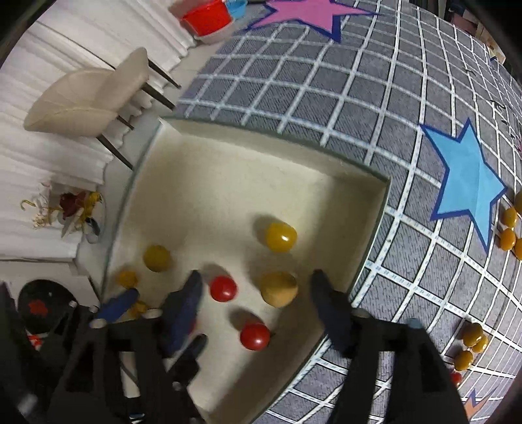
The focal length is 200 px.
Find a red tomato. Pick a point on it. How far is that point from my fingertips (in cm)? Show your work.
Where the fingertips would meet: pixel (258, 277), depth ≈ 12.9 cm
Red tomato: pixel (223, 289), depth ≈ 13.8 cm
Ahead = object depth − fingertip depth = 13.8 − 12.9 = 0.9 cm
Right of the fingertips ≈ -2.4 cm
Down from the fingertips ≈ 1.2 cm
Total distance = √(ahead² + right² + down²) = √(0.9² + (-2.4)² + 1.2²) = 2.8 cm
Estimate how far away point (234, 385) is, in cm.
14.3
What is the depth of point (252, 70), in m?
0.181
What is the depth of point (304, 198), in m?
0.146
